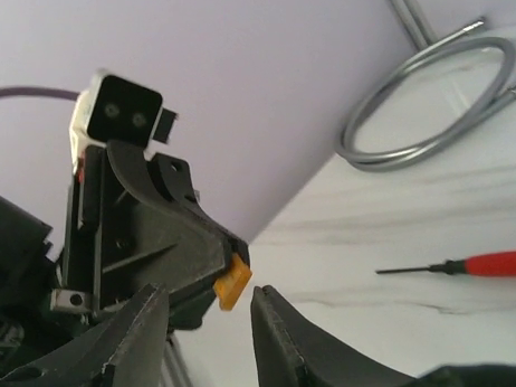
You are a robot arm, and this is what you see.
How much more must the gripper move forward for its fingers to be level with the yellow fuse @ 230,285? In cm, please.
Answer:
It's 0.7 cm.
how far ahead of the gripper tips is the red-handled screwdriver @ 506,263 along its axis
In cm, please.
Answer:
15.4 cm from the fingertips.
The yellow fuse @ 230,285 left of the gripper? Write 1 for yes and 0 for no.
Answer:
0
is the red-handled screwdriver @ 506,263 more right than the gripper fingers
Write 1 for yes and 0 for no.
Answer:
1
